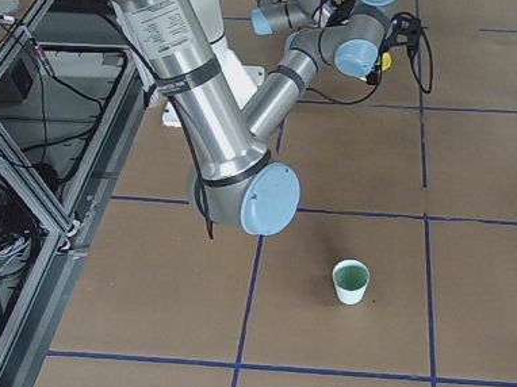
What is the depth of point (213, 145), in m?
0.732
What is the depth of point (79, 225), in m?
2.212
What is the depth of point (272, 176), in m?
0.762
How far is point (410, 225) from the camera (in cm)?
122.9
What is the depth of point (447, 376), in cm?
101.1
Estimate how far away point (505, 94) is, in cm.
150.6
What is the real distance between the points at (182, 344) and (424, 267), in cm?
56.1
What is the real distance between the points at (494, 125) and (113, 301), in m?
1.099
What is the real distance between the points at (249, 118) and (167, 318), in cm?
47.3
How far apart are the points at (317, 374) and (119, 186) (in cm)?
71.3
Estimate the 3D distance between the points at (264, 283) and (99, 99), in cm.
189.7
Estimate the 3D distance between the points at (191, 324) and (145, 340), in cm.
9.8
